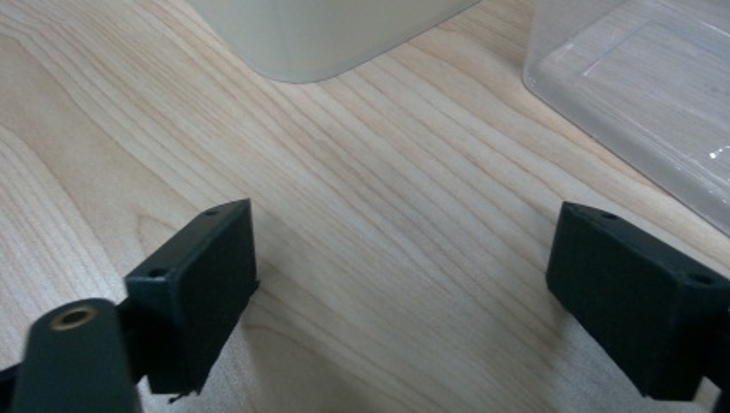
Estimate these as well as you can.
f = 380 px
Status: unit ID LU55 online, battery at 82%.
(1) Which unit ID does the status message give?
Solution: The unit ID is LU55.
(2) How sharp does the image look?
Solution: Somewhat soft and grainy
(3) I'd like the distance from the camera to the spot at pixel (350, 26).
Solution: 13.2 centimetres.
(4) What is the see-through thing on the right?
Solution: A clear plastic container
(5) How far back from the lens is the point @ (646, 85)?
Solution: 13.6 centimetres.
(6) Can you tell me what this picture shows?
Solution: A close-up view of a pale wood-grain surface with two dark gripper fingers in front, a clear plastic container at the upper right and part of a cream-coloured object at the top.
